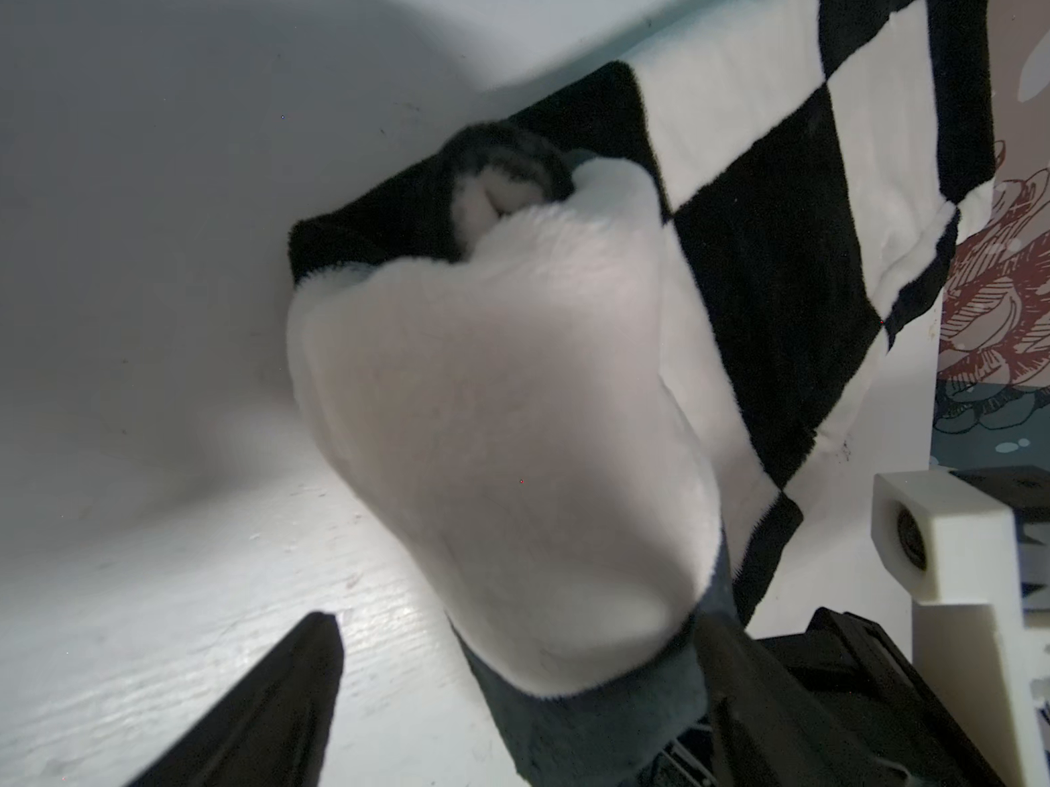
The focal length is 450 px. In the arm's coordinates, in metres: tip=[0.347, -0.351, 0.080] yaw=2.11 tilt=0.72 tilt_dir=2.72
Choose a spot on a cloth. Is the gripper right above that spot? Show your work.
Cloth: at (799, 112)
Spot straight below the gripper: (409, 528)
Error right in the image ≈ 0.207 m
Error up in the image ≈ 0.166 m
Image right, in the arm's axes = (cos(yaw), sin(yaw)) = (cos(2.11), sin(2.11)) = (-0.513, 0.858)
Image up, in the arm's axes = (-sin(yaw), cos(yaw)) = (-0.858, -0.513)
Move = error right × image right + error up × image up = 0.207 × (-0.513, 0.858) + 0.166 × (-0.858, -0.513) = (-0.249, 0.092) m
Target = tip + move = (0.347, -0.351) + (-0.249, 0.092) = (0.098, -0.259) m
Length of the move = √((-0.249)² + 0.092²) = 0.265 m
Lined up (within 0.02 m)? 0.265 ≥ 0.02, so no
